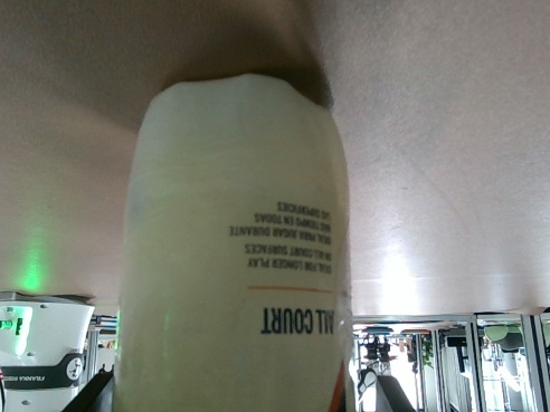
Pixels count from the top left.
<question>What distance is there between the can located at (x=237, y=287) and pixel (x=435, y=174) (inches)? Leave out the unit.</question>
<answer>5.6</answer>
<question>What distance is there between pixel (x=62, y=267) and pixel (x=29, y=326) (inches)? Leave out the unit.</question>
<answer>12.3</answer>
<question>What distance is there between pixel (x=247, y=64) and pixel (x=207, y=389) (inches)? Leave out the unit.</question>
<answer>3.5</answer>
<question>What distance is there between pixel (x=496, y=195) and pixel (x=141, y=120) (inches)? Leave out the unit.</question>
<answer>7.6</answer>
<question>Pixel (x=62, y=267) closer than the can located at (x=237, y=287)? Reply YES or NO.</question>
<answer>NO</answer>
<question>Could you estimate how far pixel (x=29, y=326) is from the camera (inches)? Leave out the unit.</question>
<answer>26.9</answer>
